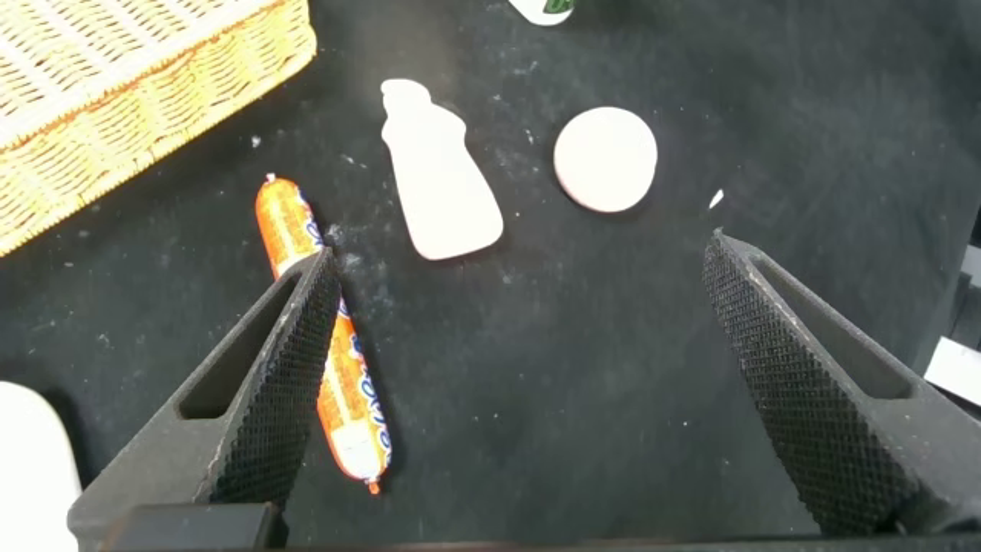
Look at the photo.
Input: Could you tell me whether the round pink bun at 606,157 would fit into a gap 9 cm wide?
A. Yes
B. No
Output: A
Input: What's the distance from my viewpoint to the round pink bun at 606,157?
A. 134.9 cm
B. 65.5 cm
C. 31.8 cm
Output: C
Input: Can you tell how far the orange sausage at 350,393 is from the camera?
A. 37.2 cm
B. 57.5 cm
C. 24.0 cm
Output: C
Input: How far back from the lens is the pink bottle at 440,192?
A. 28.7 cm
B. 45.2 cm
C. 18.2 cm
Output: A
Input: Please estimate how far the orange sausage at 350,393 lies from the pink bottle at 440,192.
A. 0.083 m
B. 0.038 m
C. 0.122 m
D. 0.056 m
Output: C
